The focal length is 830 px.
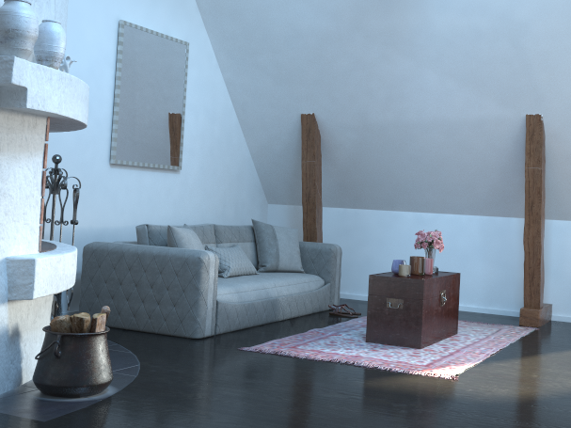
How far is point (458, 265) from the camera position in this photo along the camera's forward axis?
827 centimetres

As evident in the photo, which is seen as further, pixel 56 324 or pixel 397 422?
pixel 56 324

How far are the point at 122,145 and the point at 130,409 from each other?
3.45 meters

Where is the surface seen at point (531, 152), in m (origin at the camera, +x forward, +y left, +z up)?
(7.22, -2.16, 0.54)

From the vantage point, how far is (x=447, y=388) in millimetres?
4682

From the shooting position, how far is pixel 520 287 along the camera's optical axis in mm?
7981

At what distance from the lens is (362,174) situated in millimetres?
8438

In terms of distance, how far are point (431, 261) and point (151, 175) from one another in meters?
2.62

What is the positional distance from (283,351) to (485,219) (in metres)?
3.41

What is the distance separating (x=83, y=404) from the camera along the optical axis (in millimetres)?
4039

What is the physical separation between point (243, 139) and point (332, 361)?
3922mm

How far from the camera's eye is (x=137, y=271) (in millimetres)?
6118

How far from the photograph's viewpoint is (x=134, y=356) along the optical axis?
523cm

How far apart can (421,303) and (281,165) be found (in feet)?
10.8

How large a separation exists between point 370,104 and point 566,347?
2.89 metres

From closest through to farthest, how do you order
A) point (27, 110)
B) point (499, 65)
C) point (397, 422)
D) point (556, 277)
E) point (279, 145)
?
point (397, 422) < point (27, 110) < point (499, 65) < point (556, 277) < point (279, 145)

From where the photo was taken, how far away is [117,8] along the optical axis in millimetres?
6873

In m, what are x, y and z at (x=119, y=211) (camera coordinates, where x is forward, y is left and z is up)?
(7.08, 1.38, 0.03)

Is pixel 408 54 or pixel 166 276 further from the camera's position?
pixel 408 54

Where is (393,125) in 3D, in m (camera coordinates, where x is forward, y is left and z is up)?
(7.87, -1.03, 0.84)

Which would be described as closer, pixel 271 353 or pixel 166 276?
pixel 271 353

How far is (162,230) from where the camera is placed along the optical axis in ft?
21.5

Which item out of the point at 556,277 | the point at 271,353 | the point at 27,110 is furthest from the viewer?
the point at 556,277
